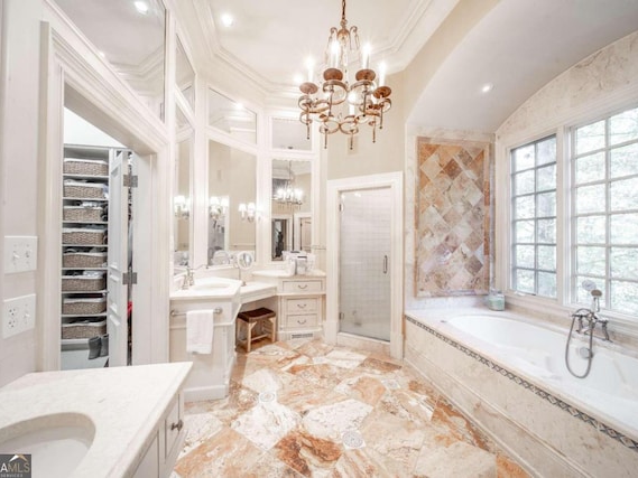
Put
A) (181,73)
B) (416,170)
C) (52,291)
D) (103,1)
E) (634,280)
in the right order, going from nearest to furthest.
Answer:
1. (52,291)
2. (103,1)
3. (634,280)
4. (181,73)
5. (416,170)

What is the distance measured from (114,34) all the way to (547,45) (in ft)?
9.84

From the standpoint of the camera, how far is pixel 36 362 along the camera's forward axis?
942 millimetres

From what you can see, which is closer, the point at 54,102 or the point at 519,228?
the point at 54,102

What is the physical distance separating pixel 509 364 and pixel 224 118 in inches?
143

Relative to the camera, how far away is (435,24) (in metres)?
2.36

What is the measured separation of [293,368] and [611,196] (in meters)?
3.14

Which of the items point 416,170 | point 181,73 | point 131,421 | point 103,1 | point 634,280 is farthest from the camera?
point 416,170

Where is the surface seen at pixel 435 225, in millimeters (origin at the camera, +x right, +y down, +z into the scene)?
(1303, -152, 2939)

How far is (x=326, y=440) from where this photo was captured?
5.62 ft

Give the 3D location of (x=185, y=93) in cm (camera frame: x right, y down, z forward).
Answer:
(-130, -142, 255)

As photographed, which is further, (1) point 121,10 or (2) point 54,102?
(1) point 121,10

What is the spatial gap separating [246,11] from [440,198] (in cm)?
267

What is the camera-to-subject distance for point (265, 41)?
280cm

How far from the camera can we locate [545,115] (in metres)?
2.53

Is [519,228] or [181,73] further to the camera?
[519,228]

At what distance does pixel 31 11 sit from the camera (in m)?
0.90

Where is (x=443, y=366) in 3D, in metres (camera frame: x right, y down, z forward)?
(1.07, 1.10, 2.25)

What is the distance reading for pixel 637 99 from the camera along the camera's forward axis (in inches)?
74.8

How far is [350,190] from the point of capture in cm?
323

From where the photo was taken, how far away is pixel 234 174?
332 cm

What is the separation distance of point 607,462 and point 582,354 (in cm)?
116

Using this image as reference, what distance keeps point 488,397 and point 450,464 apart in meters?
0.52
